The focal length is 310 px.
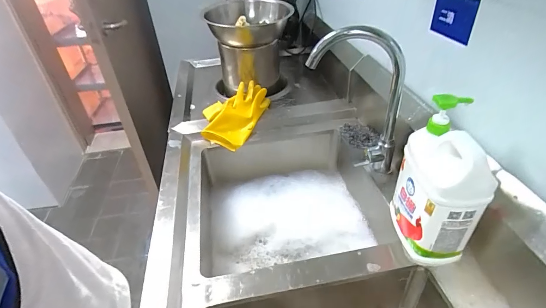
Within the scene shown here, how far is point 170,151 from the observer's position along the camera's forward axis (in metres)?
0.825

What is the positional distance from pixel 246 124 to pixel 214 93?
0.350 m

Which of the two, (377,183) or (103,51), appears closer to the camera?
(377,183)

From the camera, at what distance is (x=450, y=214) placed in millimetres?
440

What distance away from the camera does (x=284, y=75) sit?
1.282m

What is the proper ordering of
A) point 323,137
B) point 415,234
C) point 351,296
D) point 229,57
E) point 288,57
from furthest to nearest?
point 288,57
point 229,57
point 323,137
point 351,296
point 415,234

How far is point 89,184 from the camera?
1884 mm

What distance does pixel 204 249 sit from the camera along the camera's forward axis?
780mm

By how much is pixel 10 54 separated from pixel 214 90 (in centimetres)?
111.5

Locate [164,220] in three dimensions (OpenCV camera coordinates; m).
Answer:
(-0.224, 0.138, 0.645)

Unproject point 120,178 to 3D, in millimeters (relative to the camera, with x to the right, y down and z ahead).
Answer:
(-907, 144, 1856)

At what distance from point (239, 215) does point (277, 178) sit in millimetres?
162

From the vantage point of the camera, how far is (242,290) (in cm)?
52.4

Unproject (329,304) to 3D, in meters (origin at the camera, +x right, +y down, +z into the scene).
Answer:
(0.124, 0.329, 0.684)

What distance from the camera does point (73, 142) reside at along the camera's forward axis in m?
1.883

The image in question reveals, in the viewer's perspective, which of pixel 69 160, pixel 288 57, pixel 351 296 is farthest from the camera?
pixel 69 160

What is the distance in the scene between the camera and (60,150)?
70.41 inches

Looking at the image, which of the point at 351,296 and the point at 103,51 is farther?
the point at 103,51

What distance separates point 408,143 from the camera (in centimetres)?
52.1

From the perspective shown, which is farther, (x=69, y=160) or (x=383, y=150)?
(x=69, y=160)

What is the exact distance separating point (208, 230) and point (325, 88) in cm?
81.6

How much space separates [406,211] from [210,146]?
0.528 meters

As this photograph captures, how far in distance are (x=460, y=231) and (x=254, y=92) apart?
689 mm
